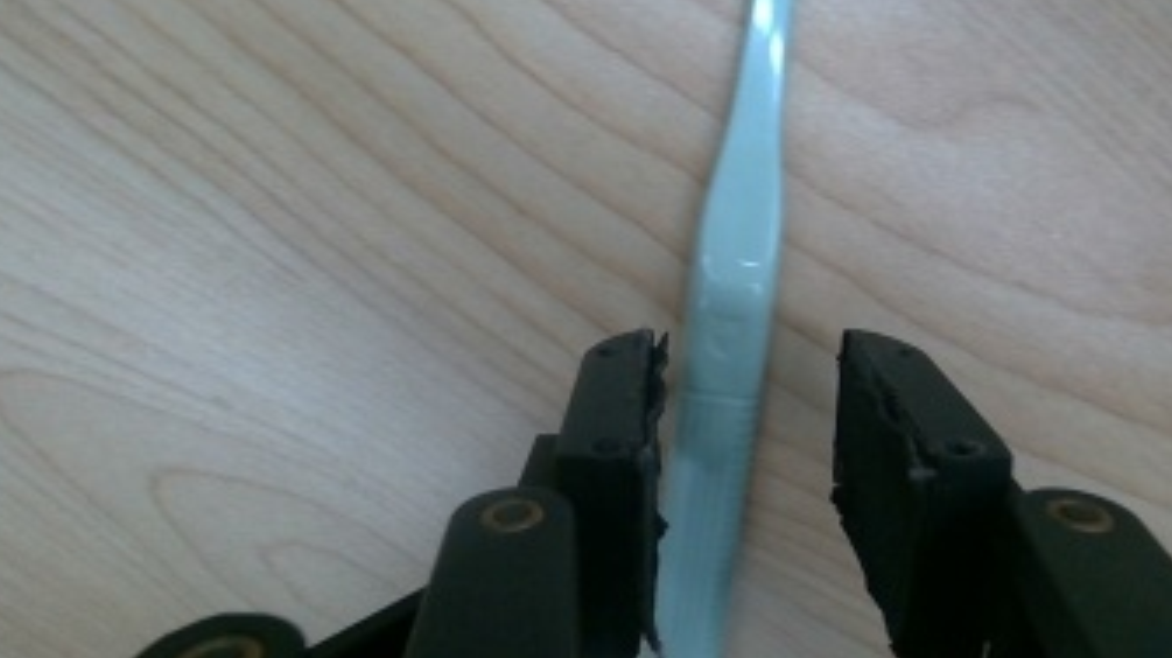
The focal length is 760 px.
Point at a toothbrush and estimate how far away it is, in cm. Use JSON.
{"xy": [729, 369], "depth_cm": 11.4}
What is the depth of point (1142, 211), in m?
0.114
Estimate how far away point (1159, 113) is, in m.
0.111
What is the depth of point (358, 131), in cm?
11.2
